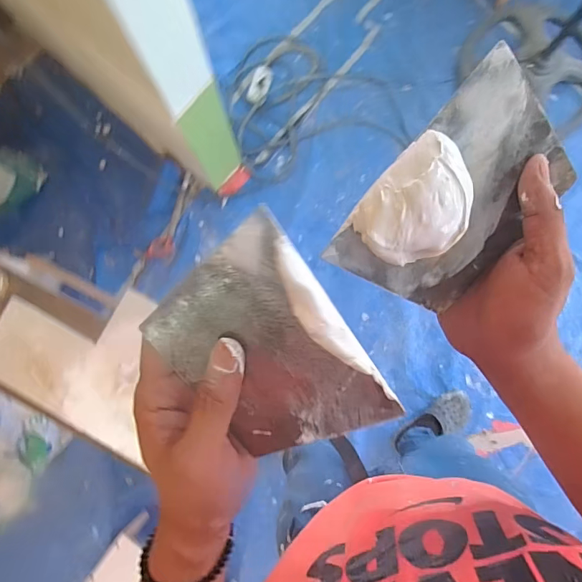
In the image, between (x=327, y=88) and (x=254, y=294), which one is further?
(x=327, y=88)

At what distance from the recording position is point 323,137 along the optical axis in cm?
149.0

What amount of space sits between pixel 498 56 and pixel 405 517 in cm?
33.3

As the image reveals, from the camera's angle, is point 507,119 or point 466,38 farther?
point 466,38

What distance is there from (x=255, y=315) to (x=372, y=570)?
8.24 inches

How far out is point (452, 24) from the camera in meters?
1.471

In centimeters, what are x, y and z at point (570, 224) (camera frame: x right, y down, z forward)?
(92.4, -22.0, 145.4)

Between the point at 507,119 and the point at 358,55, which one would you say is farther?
the point at 358,55

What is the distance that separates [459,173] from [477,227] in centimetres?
4.7

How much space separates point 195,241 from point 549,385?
1291 millimetres

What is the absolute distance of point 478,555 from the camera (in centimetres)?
28.8

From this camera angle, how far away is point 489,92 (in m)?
0.240

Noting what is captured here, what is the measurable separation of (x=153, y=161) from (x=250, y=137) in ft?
1.150

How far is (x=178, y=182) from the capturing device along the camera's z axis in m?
1.409

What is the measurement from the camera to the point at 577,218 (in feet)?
4.714

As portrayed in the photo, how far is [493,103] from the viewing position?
0.242 m

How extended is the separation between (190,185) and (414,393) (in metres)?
0.985

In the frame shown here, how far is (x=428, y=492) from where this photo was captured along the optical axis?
39.2cm

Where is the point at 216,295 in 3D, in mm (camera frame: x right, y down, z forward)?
(-40, 2, 235)

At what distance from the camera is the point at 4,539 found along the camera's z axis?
131.4cm

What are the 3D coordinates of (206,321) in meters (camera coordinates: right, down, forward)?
(-0.047, 0.017, 0.243)
